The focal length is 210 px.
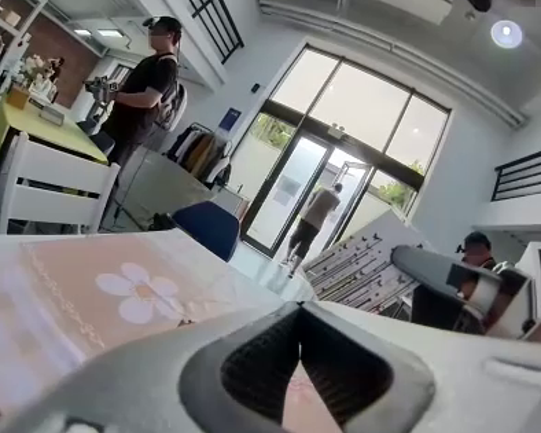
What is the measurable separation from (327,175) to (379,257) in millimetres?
3698

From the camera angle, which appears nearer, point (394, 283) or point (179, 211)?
point (394, 283)

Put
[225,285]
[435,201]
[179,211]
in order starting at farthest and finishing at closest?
[435,201] → [179,211] → [225,285]

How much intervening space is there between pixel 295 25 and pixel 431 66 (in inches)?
124.36

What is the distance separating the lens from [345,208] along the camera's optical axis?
11.773 feet

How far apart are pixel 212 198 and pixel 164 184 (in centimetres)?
77.2

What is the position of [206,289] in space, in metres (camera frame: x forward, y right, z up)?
(0.545, -0.173, -0.195)

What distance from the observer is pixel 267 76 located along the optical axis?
3759 mm

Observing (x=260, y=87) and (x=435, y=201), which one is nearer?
(x=435, y=201)

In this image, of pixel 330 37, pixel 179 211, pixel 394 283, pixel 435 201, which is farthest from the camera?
pixel 330 37

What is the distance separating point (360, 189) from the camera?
138.51 inches

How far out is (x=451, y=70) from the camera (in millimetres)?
2430

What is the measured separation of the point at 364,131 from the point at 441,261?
4133 millimetres

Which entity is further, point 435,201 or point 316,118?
point 316,118

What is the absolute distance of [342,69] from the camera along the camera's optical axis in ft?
12.218

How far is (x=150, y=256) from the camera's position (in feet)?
1.753

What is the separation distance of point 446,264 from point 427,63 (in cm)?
474.1

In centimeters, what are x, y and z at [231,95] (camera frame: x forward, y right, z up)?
(388.8, -85.9, 246.1)

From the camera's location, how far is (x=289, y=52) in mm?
3690

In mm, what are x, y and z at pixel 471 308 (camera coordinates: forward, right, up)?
(120, 166, -83)

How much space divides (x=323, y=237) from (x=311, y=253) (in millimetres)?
379

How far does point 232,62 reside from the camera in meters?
3.939

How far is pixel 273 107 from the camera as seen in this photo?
395.1 cm
